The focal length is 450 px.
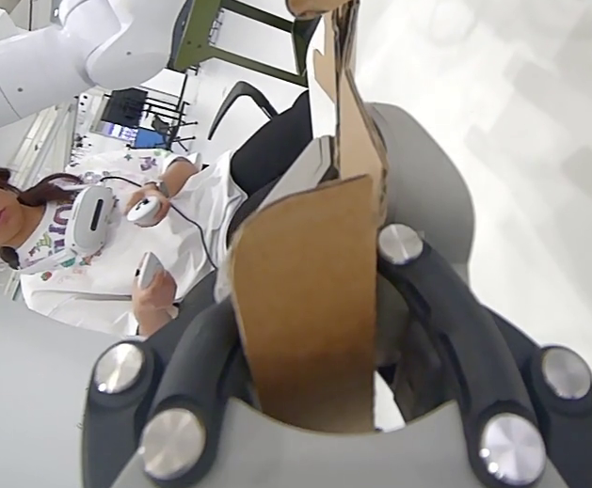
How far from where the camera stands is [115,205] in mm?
1048

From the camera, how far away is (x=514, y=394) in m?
0.066

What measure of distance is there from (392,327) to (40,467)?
479 millimetres

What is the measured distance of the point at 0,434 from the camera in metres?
0.448

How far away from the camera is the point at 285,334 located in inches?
3.15

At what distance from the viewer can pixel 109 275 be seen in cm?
104.3

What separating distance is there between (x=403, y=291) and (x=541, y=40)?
23.5 centimetres

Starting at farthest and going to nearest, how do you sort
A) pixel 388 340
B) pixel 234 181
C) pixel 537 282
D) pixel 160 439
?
pixel 234 181, pixel 537 282, pixel 388 340, pixel 160 439

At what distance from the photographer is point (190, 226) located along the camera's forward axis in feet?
3.439

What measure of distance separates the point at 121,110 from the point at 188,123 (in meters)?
0.740

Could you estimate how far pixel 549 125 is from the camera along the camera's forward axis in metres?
0.228

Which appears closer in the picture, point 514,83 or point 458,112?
point 514,83

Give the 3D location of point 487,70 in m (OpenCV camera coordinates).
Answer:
(0.132, -0.119, 0.280)

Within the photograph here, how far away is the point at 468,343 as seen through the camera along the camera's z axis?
72 millimetres

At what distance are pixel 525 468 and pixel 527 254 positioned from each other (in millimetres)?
211

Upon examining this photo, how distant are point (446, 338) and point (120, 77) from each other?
1.802 feet

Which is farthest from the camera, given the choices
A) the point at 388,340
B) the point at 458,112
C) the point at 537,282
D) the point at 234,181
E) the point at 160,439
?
the point at 234,181

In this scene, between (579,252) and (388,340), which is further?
(579,252)

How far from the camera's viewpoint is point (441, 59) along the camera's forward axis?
332 millimetres

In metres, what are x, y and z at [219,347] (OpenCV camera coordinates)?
(-0.012, 0.016, 0.080)

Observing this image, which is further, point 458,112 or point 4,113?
point 4,113

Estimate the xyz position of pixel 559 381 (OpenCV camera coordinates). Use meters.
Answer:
(0.040, 0.021, 0.069)

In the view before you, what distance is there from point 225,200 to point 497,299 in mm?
824
